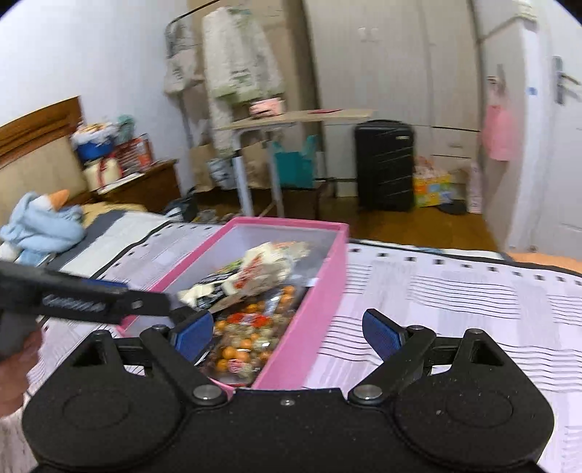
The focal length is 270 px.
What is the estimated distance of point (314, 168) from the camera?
159.0cm

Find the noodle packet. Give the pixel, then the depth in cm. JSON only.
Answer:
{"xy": [269, 266], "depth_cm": 31.4}

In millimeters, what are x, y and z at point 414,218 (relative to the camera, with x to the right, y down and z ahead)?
(736, -195, 1437)

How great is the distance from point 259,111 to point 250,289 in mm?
954

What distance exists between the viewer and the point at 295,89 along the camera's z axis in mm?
1520

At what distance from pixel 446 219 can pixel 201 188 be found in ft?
5.295

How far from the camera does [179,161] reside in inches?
68.17

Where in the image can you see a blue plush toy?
[40, 226]

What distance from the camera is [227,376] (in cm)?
27.0

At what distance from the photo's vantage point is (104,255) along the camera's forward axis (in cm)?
65.9

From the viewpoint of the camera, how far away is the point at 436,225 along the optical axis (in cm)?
135.4

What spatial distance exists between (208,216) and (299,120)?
3.234ft

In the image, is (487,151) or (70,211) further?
(487,151)

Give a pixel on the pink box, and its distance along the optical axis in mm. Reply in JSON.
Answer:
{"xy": [313, 320], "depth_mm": 293}

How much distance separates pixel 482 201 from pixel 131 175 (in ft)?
6.485

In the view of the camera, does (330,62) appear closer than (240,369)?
No

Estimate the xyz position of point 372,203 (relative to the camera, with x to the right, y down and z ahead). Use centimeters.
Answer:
(50.8, -29.1, 154.9)

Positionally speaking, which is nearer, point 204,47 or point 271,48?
point 204,47

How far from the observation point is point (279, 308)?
12.73 inches

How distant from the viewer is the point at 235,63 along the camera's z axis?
1.167 m
